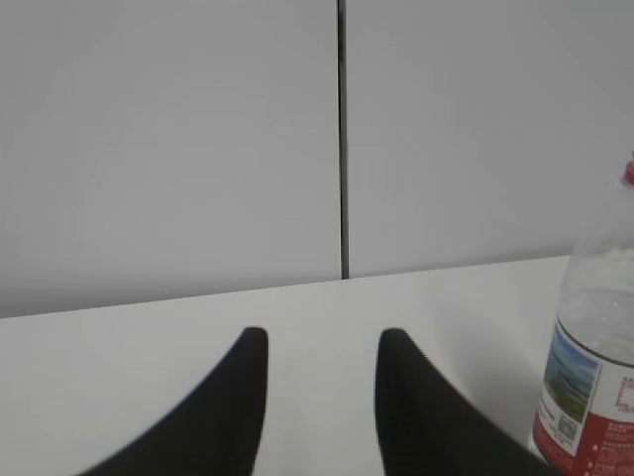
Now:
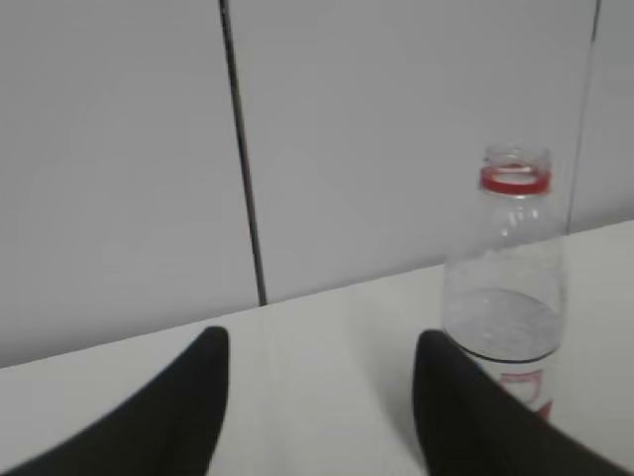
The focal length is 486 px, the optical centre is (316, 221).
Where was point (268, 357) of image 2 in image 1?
[349, 331]
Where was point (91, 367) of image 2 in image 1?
[182, 319]
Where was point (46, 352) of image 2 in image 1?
[140, 300]
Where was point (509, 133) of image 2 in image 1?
[623, 126]
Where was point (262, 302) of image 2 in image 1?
[343, 276]
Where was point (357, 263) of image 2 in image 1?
[440, 248]
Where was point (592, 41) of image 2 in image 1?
out of view
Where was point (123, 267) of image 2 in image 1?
[216, 228]
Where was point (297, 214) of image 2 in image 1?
[387, 193]
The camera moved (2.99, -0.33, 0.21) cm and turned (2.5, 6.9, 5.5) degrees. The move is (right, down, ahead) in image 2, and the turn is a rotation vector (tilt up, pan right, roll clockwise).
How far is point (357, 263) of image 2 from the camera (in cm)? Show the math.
Match in image 1: (440, 248)
Lens distortion: small
Corrected for the turn = (440, 248) rotated by (-2.5, -6.9, -5.5) degrees = (383, 259)
Parallax in x = 383 - 357 = 26 px
Pixels from centre = 383 - 316 = 67 px
Depth = (focal length · move right - pixels from centre · move ahead) / parallax = (486 · 2.99 - 67 · 0.21) / 26 = (1453.14 - 14.07) / 26 = 1439.07 / 26 = 55.3 cm
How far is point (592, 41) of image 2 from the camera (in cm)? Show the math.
Match in image 1: out of view, so can't triangulate
Depth ≈ 54.5 cm
